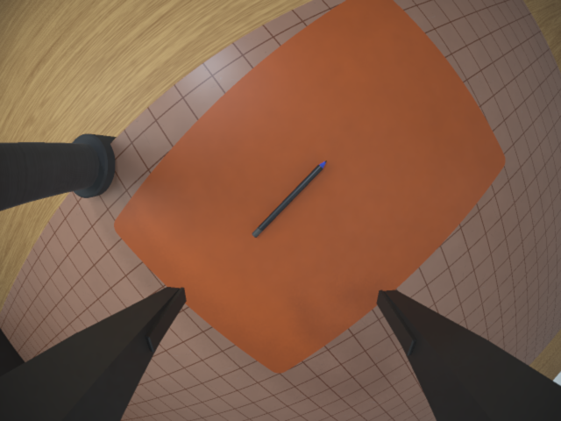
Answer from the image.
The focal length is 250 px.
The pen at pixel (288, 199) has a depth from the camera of 294 millimetres.
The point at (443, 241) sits 316 millimetres from the camera.
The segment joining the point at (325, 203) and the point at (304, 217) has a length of 31 millimetres.
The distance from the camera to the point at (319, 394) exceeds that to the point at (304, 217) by 62 millimetres.
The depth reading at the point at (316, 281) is 322 millimetres.
